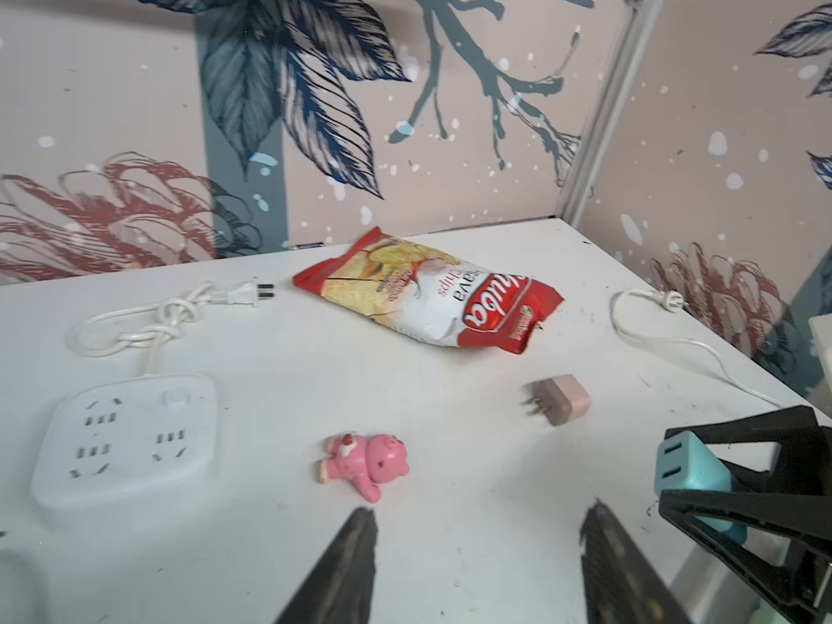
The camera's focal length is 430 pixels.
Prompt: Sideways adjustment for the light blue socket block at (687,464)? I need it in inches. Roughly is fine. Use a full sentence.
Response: Lining my fingers up with the light blue socket block at (687,464) takes a sideways move of 5 in to the right.

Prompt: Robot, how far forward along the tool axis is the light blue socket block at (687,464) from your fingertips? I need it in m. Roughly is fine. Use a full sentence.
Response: The gripper's remaining advance to be level with the light blue socket block at (687,464) is 0.10 m.

